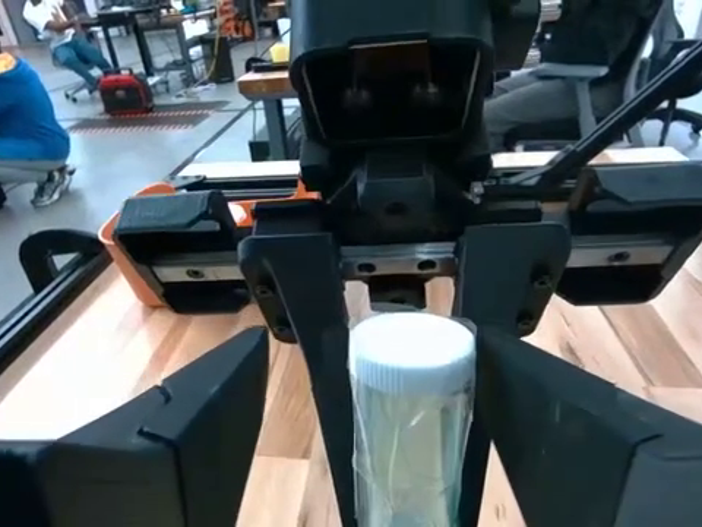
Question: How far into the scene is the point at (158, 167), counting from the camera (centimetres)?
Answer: About 332.7 centimetres.

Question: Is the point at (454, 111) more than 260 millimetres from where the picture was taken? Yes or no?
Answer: No.

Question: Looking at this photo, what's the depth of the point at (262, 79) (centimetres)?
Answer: About 152.7 centimetres.

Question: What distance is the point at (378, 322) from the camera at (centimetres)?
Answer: About 10.2 centimetres.

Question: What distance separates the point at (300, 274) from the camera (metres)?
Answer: About 0.141 metres.

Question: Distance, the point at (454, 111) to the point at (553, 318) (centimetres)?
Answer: About 30.4 centimetres.

